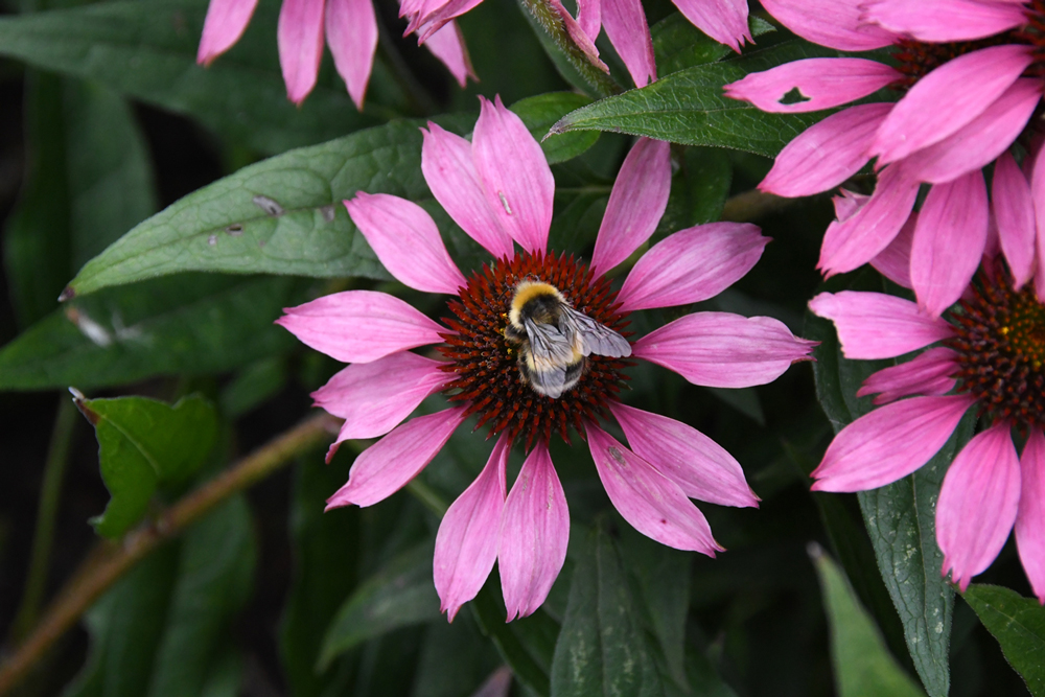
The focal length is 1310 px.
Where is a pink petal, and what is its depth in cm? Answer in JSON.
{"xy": [724, 348], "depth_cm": 22.5}
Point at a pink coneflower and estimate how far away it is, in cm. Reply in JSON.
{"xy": [492, 371], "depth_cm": 24.2}
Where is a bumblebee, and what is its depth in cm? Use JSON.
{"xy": [556, 339], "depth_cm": 22.6}
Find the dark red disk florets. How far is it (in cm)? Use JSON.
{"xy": [500, 356], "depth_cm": 24.1}
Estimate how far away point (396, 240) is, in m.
0.236
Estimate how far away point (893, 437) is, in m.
0.221
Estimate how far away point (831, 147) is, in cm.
21.6
